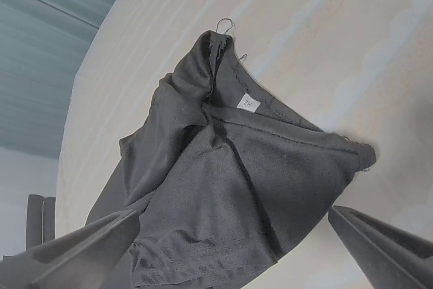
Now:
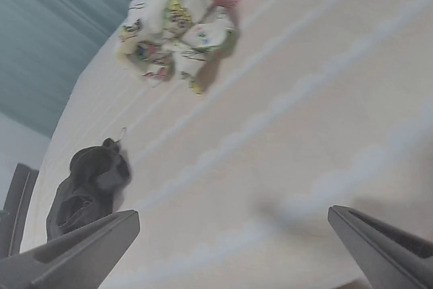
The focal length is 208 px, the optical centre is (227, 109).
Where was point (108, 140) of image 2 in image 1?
[208, 36]
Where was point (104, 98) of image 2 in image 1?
[140, 45]
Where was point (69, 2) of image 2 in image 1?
[51, 2]
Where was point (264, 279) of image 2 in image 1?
out of view
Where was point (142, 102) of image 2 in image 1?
out of view
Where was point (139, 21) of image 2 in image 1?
out of view
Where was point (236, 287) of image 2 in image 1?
out of view
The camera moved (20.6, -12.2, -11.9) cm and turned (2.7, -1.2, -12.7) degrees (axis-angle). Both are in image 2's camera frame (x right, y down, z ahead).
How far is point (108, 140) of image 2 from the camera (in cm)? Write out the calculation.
In image 1: (208, 36)
Lens distortion: too large to triangulate
Depth by eye ≈ 32.9 cm
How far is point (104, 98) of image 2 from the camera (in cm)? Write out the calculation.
In image 1: (140, 45)
Lens distortion: too large to triangulate
Depth by eye ≈ 54.1 cm
